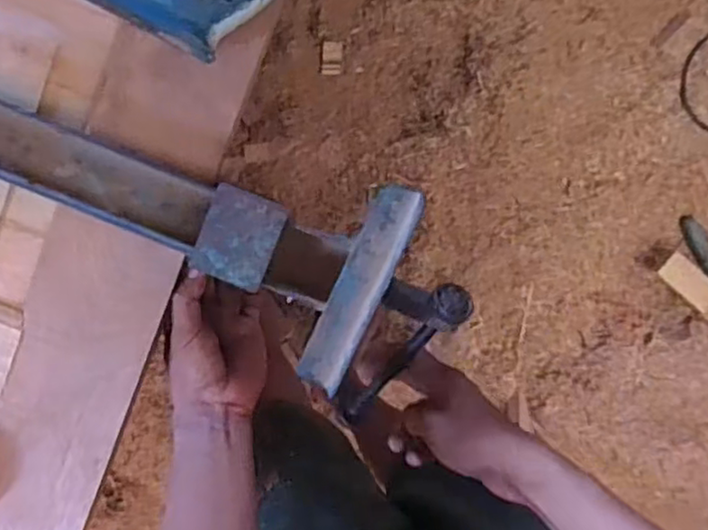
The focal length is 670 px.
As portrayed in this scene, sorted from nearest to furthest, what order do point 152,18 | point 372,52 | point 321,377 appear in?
1. point 152,18
2. point 321,377
3. point 372,52

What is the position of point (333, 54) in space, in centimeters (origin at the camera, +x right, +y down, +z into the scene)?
(-4.3, -41.3, 130.4)

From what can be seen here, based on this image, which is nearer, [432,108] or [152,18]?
[152,18]

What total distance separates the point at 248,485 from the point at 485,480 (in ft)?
0.566

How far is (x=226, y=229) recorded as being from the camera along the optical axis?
1.459ft

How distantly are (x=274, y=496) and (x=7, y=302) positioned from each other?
333 millimetres

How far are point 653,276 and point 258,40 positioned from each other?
1.171 metres

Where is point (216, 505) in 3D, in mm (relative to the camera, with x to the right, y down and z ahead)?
(-94, 162, 452)

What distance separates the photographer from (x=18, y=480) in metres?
0.500

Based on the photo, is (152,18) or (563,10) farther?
(563,10)

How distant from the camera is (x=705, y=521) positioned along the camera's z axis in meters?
1.574

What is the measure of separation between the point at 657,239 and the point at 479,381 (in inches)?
17.81

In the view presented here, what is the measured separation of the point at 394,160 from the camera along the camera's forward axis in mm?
1345

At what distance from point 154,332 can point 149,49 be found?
8.18 inches

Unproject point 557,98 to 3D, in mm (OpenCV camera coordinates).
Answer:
(382, -322, 1343)

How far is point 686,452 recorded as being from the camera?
150.1 cm

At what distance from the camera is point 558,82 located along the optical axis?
133.6cm

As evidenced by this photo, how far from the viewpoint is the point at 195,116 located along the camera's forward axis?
18.50 inches

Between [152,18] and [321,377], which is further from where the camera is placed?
[321,377]

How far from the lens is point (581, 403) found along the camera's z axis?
1391mm

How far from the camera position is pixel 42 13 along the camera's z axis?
460 millimetres

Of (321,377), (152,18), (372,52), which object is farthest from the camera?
(372,52)

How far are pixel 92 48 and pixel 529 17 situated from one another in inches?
40.49
